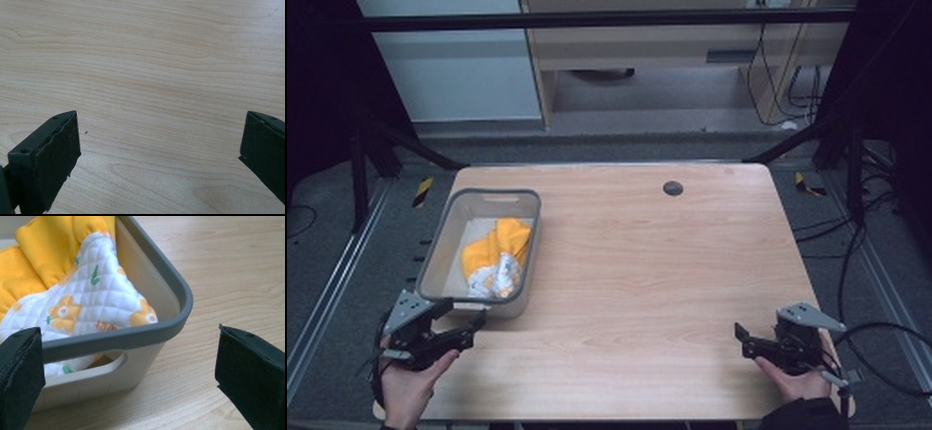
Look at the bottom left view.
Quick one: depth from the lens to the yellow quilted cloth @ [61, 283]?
Its depth is about 21.2 cm.
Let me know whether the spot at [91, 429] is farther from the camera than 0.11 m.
Yes.
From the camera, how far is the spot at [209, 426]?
About 21.2 cm.
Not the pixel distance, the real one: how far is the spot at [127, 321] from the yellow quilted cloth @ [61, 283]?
8.3 cm or so.
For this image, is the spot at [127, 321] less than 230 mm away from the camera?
Yes.
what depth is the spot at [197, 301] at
Roughly 32.3 cm.
